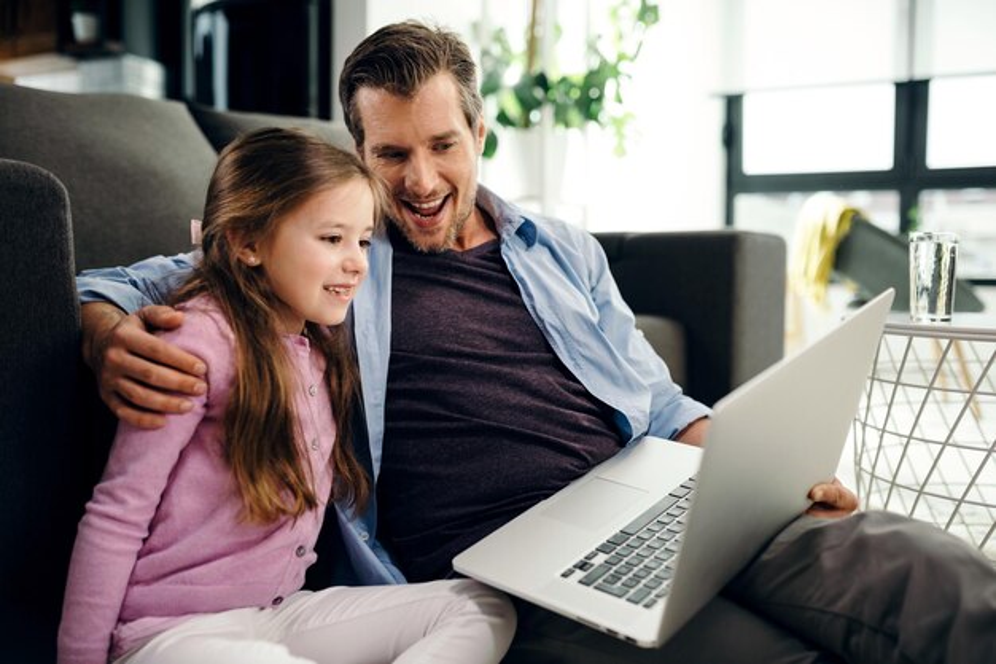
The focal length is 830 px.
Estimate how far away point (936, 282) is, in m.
1.353
